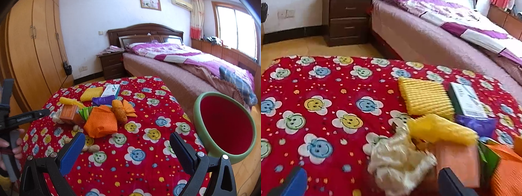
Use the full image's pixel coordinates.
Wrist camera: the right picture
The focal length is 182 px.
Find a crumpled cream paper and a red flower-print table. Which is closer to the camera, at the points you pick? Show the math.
Crumpled cream paper: pixel (399, 166), depth ≈ 15.1 cm
Red flower-print table: pixel (322, 148), depth ≈ 19.8 cm
Depths: 15.1 < 19.8
Closer to the camera: crumpled cream paper
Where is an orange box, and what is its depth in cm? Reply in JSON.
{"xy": [458, 163], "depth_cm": 14.8}
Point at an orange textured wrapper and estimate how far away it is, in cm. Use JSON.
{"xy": [508, 178], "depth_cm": 15.8}
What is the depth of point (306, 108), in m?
0.237
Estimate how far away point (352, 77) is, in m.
0.302
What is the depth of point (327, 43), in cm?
159.1
